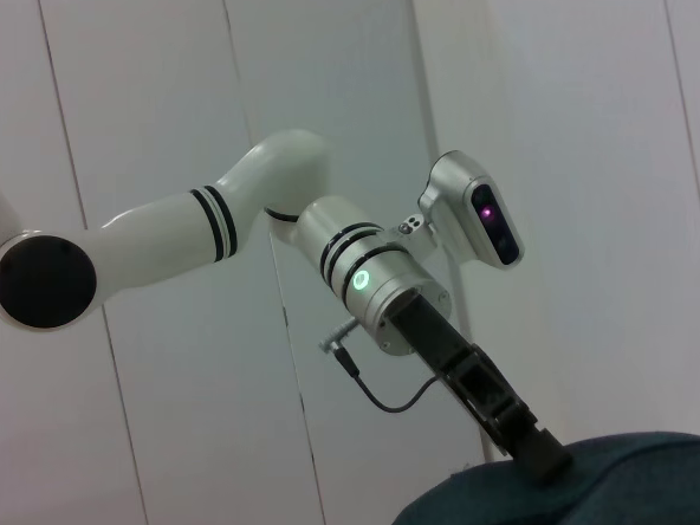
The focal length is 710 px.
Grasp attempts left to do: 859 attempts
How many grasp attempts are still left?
859 attempts

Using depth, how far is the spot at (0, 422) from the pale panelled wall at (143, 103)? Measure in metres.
about 0.70 m

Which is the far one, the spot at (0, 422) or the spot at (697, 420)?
the spot at (0, 422)

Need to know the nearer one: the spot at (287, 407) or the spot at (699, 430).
the spot at (699, 430)

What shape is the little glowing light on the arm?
A ring.

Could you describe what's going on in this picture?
A pale robot arm with dark bands reaches in from the left, in front of a light panelled wall. It carries a silver camera-like device and a black gripper, which points down toward a dark bluish-green, rounded surface in the lower right.

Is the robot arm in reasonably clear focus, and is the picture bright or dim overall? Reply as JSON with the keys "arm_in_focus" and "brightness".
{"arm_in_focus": true, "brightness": "somewhat dim"}

